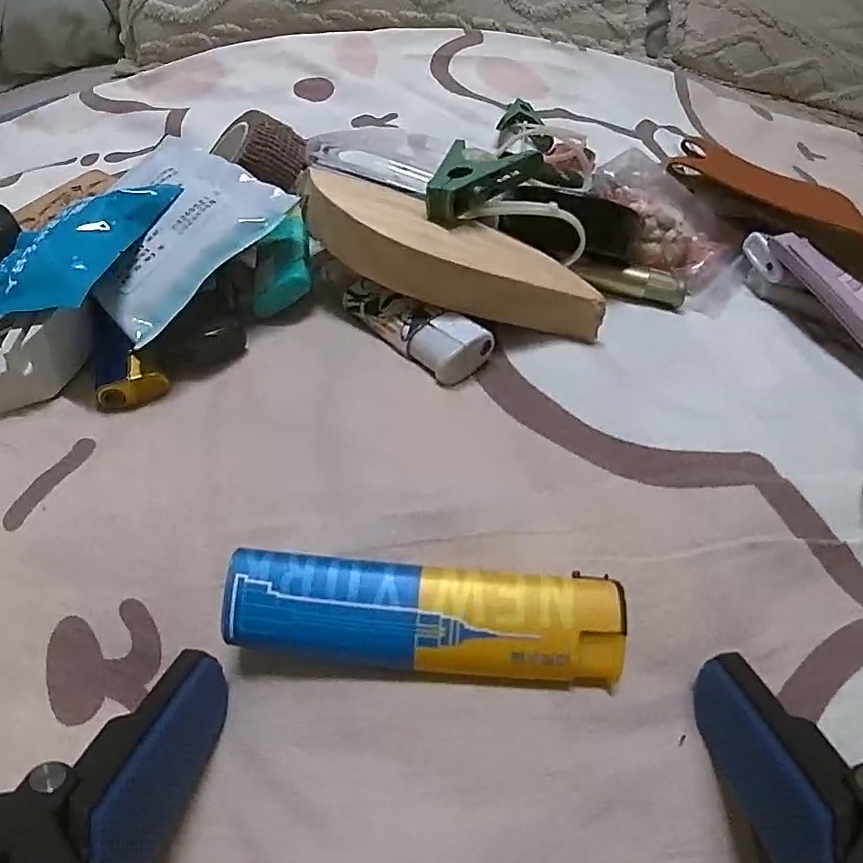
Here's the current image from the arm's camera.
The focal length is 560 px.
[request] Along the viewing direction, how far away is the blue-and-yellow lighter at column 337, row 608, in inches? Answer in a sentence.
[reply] Measured from the camera, the blue-and-yellow lighter at column 337, row 608 is 4 inches away.
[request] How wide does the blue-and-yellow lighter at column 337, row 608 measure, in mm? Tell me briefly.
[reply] The blue-and-yellow lighter at column 337, row 608 measures 19 millimetres across.
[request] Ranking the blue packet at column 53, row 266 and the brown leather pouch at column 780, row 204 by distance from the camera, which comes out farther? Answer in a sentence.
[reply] Comparing the blue packet at column 53, row 266 with the brown leather pouch at column 780, row 204, the object at greater depth is the brown leather pouch.
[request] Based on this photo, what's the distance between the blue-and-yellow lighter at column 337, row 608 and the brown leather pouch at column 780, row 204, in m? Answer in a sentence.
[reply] The distance of the blue-and-yellow lighter at column 337, row 608 from the brown leather pouch at column 780, row 204 is about 0.22 metres.
